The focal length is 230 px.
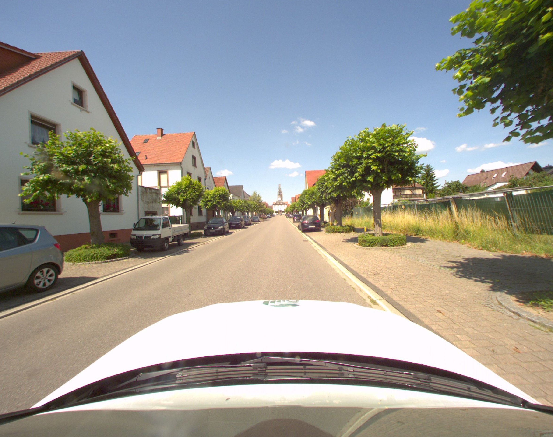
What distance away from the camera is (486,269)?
17.4ft

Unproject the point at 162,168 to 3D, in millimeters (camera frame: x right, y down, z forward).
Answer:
(-12250, -5262, 24267)

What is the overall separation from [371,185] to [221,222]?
14459 mm

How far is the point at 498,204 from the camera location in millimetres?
8611

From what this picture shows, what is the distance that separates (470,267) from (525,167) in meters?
64.8

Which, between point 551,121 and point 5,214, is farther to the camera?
point 5,214

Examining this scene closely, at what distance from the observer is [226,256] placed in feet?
29.1

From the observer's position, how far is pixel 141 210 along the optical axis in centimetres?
1736

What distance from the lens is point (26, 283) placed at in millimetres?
4938

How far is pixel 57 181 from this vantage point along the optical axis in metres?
7.98

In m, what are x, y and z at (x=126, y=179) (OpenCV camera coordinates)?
(-5.80, -1.48, 8.76)

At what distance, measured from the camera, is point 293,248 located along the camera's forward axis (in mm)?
10278

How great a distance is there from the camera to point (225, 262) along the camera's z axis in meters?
7.48

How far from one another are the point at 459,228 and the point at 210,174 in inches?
1256

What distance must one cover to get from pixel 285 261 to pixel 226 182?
3917cm

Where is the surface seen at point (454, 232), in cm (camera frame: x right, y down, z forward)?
(756, 58, 956)

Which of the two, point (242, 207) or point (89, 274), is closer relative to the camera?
point (89, 274)

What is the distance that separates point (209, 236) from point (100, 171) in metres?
11.2

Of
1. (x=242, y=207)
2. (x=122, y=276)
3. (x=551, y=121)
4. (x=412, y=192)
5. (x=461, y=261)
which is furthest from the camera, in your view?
(x=412, y=192)

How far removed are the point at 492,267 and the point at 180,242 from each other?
1307 centimetres

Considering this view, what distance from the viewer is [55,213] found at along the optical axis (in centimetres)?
1070

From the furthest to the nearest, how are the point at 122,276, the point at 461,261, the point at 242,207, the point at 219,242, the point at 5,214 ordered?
the point at 242,207, the point at 219,242, the point at 5,214, the point at 122,276, the point at 461,261

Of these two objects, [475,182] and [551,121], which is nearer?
[551,121]
